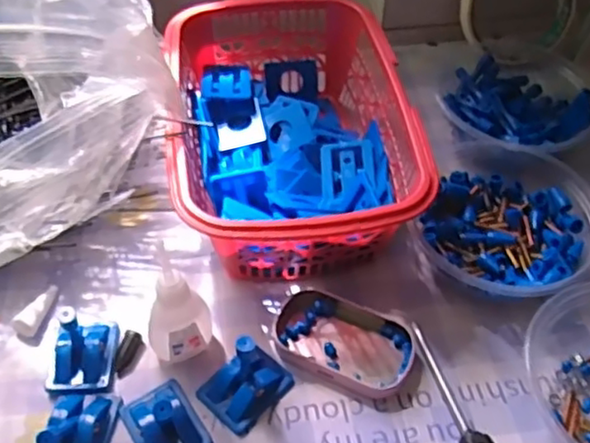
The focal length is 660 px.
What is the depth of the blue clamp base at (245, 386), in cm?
34.8
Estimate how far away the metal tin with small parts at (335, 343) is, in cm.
37.9
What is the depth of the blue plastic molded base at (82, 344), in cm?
35.8
